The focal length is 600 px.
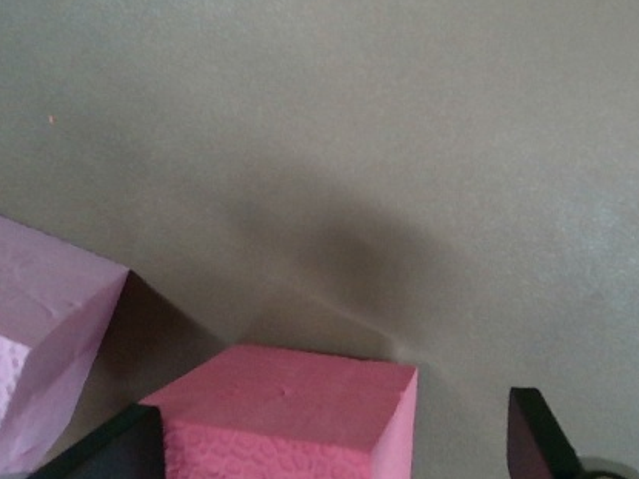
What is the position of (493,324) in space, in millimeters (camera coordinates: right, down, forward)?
(57, 27, 192)

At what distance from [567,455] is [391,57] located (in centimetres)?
11.6

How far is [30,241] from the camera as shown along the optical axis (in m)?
0.186

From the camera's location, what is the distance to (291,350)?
0.650ft

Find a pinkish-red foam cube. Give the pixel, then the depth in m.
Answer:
[282,467], 0.139 m

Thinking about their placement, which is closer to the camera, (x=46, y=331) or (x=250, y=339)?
(x=46, y=331)

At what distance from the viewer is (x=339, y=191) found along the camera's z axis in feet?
0.609

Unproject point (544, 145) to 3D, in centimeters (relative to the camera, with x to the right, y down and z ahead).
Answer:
(7.0, -2.9, 17.8)

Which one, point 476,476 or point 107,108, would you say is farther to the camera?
point 476,476

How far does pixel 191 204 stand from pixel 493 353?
10.8cm

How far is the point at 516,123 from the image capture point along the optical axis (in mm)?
177

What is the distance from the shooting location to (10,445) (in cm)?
15.4

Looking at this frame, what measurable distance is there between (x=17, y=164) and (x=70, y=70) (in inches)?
1.33

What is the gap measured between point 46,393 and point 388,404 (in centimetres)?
9.0

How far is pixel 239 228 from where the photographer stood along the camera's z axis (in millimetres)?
190

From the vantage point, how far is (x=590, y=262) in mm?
185

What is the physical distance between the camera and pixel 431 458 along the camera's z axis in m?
0.204
